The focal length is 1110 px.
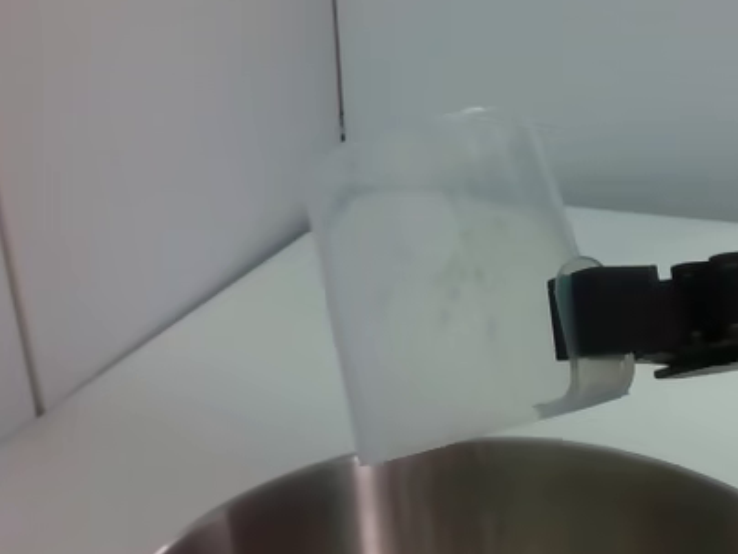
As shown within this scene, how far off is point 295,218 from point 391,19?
0.172 meters

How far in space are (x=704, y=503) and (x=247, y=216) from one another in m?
0.484

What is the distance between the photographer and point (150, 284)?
68.0 cm

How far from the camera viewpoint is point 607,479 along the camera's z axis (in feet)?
1.197

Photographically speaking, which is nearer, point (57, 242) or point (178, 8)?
point (57, 242)

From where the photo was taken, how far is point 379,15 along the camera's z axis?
0.867 metres

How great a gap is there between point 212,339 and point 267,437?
12.7 centimetres

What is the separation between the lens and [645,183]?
2.817 feet

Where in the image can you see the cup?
(437, 286)

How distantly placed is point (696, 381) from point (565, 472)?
0.243 m

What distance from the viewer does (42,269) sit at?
59.1 centimetres

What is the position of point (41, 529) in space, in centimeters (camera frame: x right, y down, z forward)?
(-14.6, 11.3, 50.6)

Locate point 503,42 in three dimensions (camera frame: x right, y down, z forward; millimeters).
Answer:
(102, -177, 849)

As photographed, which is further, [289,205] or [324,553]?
[289,205]

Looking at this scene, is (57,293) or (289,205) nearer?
(57,293)

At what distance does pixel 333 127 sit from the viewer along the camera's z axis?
882 mm

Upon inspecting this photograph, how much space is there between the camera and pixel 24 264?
1.898ft

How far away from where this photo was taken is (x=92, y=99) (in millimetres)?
612
